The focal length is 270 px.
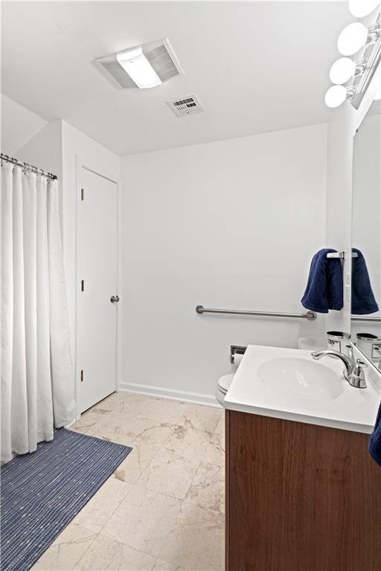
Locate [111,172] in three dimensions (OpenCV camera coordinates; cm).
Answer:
(-75, -108, 257)

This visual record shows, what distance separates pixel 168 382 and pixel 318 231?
6.17 feet

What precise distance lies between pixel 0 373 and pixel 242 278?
1837mm

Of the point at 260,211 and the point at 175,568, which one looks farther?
the point at 260,211

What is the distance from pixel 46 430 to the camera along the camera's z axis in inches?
74.9

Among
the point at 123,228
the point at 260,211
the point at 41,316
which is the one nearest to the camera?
the point at 41,316

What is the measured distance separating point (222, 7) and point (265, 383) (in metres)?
1.64

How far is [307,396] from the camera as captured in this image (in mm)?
1146

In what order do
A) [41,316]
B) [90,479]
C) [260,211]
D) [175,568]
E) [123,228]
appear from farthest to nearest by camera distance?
[123,228] > [260,211] > [41,316] > [90,479] > [175,568]

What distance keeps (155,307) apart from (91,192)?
3.86 ft

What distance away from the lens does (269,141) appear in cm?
219

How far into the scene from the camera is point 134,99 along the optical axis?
5.83 ft

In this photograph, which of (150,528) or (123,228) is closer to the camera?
(150,528)

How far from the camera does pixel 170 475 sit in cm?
162

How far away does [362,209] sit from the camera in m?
1.22

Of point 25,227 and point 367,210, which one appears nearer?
point 367,210

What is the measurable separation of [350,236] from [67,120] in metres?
2.11

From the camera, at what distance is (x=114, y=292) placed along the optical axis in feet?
8.77

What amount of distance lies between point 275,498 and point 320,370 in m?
0.59

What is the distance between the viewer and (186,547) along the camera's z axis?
1201mm

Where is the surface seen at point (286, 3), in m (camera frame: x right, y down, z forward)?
(0.40, -1.19, 1.13)

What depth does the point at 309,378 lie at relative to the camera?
124 centimetres

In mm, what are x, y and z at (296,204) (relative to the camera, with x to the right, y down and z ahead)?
(843, -642, 2137)
